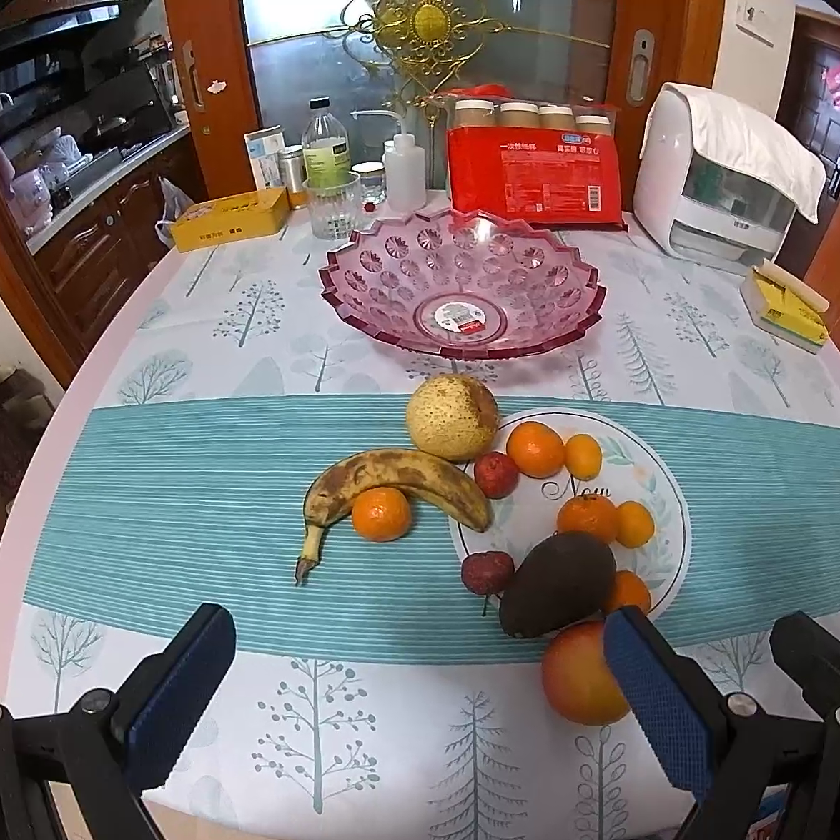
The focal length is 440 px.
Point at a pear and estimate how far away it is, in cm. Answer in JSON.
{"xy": [451, 427], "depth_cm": 30.1}
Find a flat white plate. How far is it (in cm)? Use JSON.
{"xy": [668, 500], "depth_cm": 32.8}
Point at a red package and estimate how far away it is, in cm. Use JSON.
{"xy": [535, 179], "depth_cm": 49.1}
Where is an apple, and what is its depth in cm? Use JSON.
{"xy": [582, 675], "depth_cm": 21.4}
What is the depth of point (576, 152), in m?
0.471
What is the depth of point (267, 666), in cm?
26.9
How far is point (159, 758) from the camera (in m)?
0.065
